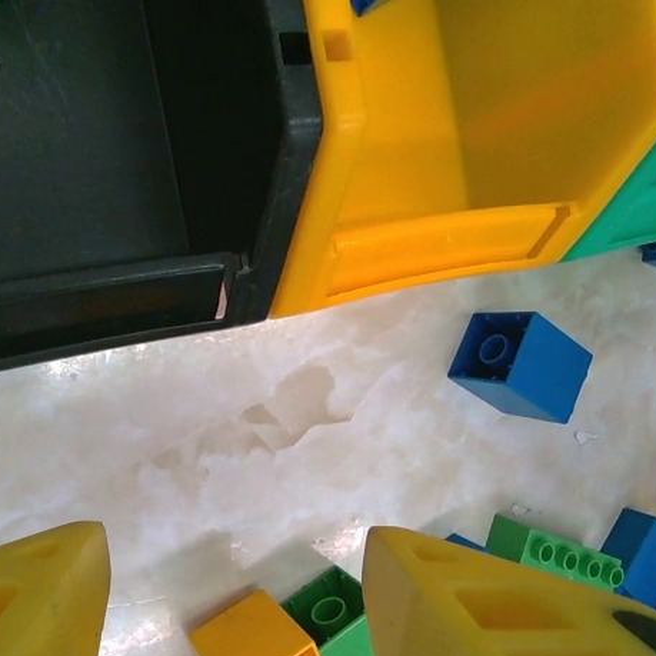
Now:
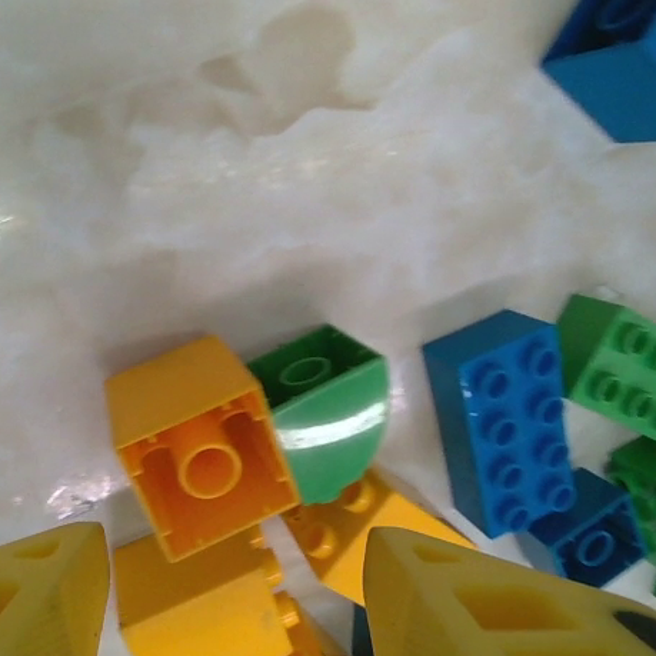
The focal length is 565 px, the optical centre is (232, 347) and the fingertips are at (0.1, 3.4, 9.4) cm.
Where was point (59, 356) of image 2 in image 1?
[153, 621]
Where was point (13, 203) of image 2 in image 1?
[124, 519]
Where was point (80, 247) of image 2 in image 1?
[168, 541]
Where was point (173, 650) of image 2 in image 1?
out of view
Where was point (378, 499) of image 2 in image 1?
out of view
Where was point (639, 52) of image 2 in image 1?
[507, 385]
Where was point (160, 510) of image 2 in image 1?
out of view
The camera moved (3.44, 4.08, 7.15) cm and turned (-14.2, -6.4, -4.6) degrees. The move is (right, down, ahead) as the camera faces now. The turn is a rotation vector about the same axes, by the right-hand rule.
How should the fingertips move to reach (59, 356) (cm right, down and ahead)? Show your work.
Match in image 1: (153, 621)
Lens distortion: small
Corrected for the turn = (153, 621) rotated by (14.2, 6.4, 4.6) degrees = (206, 458)
Disparity in x = 206 - 59 = 147 px
Pixels from centre = 206 - 232 = -26 px
Depth = (focal length · move right - pixels from centre · move ahead) / disparity = (565 · 3.44 - (-26) · 7.15) / 147 = (1943.6 - (-185.9)) / 147 = 2129.5 / 147 = 14.5 cm
Right of the camera = (x - centre x) · depth / focal length = (59 - 232) · 14.5 / 565 = -4.4 cm
Down from the camera = (y - centre y) · depth / focal length = (356 - 347) · 14.5 / 565 = 0.2 cm
Offset = (right, down, depth) - fingertips = (-4.4, 0.2, 14.5) - (0.1, 3.4, 9.4) = (-4.5, -3.2, 5.1) cm
Is that point where the fingertips would close? no
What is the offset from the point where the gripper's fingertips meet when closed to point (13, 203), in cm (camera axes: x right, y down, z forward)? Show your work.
Match in image 1: (124, 519)
Lens distortion: small
Corrected for the turn = (124, 519) rotated by (14.2, 6.4, 4.6) degrees = (184, 366)
Disparity in x = 184 - 13 = 171 px
Pixels from centre = 184 - 232 = -48 px
Depth = (focal length · move right - pixels from centre · move ahead) / disparity = (565 · 3.44 - (-48) · 7.15) / 171 = (1943.6 - (-343.2)) / 171 = 2286.8 / 171 = 13.4 cm
Right of the camera = (x - centre x) · depth / focal length = (13 - 232) · 13.4 / 565 = -5.2 cm
Down from the camera = (y - centre y) · depth / focal length = (203 - 347) · 13.4 / 565 = -3.4 cm
Offset = (right, down, depth) - fingertips = (-5.2, -3.4, 13.4) - (0.1, 3.4, 9.4) = (-5.3, -6.8, 4.0) cm
Is that point where the fingertips would close? no
